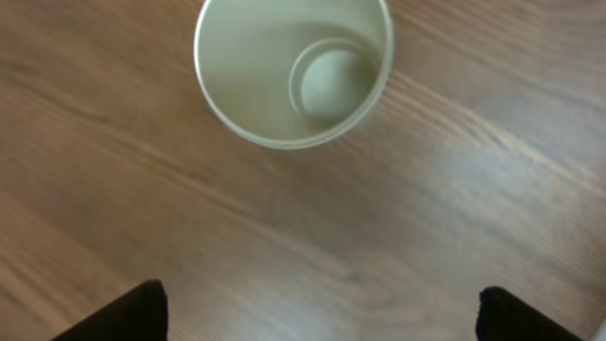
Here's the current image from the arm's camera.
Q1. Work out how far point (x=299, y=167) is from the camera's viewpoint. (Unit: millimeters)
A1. 357

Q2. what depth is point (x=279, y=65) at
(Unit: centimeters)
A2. 26.8

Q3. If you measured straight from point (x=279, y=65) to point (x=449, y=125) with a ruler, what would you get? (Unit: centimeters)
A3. 14.8

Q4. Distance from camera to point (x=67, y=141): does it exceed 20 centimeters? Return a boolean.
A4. true

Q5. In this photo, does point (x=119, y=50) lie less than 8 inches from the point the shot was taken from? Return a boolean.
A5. false

